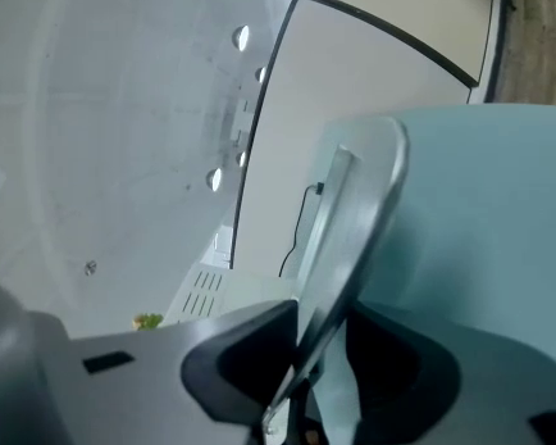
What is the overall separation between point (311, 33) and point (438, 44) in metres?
0.54

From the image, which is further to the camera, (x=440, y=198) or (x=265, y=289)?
(x=265, y=289)

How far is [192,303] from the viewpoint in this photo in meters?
0.35

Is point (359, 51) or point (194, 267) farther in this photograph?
point (359, 51)

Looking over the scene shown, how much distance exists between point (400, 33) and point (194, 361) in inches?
38.25

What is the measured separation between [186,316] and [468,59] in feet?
4.29

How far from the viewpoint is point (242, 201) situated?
0.78 m

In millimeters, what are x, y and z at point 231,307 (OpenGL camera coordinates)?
(-92, -159, -361)

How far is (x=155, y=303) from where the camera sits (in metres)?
3.00

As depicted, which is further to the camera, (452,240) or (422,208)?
(422,208)

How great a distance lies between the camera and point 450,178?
0.349 feet

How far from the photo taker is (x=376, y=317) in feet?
0.24

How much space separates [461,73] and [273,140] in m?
0.90

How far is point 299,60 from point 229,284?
0.72m

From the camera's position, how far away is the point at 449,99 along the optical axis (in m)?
0.53

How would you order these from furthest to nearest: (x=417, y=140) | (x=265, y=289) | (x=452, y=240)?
(x=265, y=289), (x=417, y=140), (x=452, y=240)

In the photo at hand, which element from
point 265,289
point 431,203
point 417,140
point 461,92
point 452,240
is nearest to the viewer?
point 452,240

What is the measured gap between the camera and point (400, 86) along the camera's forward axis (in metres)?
0.54

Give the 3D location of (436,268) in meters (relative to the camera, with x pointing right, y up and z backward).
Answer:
(0.116, -0.038, -0.113)

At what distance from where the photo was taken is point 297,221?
0.80m

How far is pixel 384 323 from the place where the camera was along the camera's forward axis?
0.219ft

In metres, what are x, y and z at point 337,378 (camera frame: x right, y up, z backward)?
(0.074, -0.230, -0.233)

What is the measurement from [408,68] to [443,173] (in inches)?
30.39
